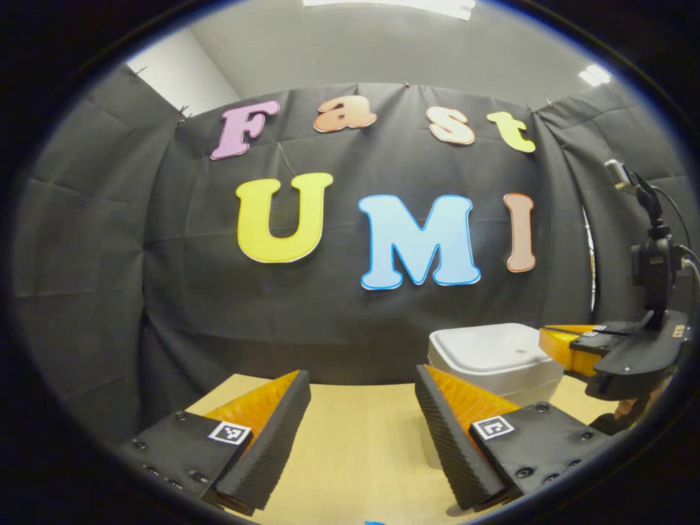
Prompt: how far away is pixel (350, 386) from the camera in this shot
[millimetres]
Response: 694

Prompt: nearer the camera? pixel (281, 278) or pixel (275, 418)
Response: pixel (275, 418)

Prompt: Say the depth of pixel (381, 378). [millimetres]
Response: 716

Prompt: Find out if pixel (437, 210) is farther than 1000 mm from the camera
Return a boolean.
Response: False

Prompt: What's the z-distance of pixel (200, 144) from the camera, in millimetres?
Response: 757

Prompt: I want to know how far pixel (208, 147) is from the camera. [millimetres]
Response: 756

